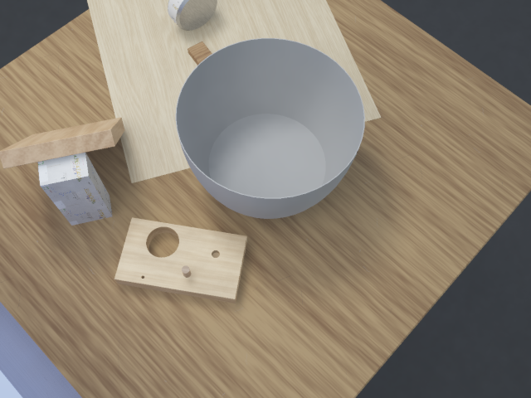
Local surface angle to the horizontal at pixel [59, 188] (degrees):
90°
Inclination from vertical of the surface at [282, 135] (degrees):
90°
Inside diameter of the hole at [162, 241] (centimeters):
4.7 centimetres
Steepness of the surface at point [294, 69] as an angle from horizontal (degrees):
82°
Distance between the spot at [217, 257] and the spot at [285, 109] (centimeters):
27.6 centimetres
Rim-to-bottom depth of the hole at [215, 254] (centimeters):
1.0 centimetres
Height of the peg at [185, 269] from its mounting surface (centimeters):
2.1 centimetres
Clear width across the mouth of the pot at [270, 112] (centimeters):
25.2 centimetres
